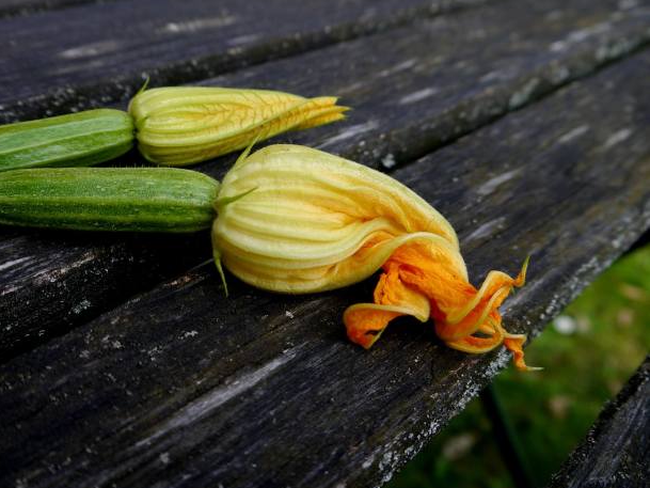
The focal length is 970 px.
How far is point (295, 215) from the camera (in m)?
0.348
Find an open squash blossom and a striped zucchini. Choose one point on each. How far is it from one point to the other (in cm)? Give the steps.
Open squash blossom: pixel (351, 244), depth: about 34.7 cm
Striped zucchini: pixel (72, 200), depth: about 36.3 cm
Gap in the image plane: about 10.4 cm
Depth gap = 36.3 - 34.7 = 1.6 cm
Distance = sqrt(gap in the image plane^2 + depth gap^2) = sqrt(10.4^2 + 1.6^2) = 10.5 cm
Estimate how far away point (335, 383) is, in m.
0.337
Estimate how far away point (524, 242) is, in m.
0.424
